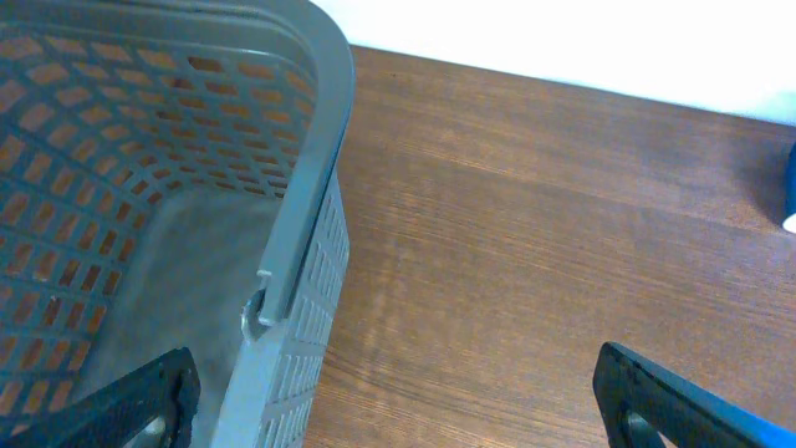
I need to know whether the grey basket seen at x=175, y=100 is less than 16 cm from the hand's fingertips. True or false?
False.
